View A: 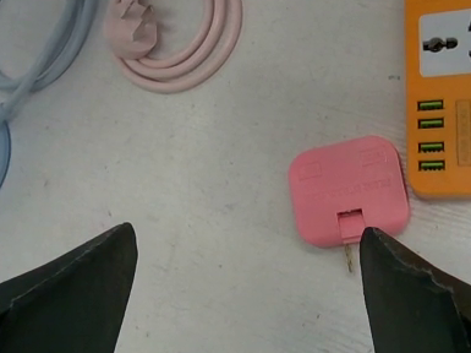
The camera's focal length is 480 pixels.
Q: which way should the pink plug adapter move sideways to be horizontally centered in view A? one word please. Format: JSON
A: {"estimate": "left"}
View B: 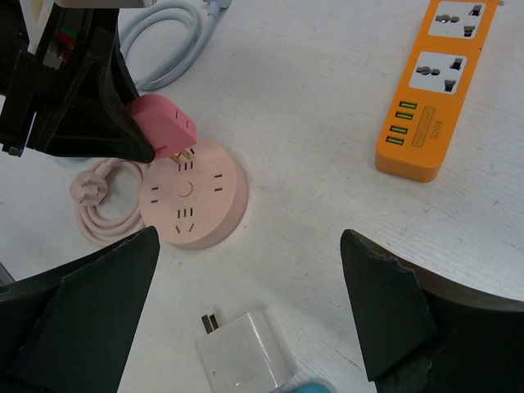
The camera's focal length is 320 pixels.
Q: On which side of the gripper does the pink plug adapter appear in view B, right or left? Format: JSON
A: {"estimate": "left"}
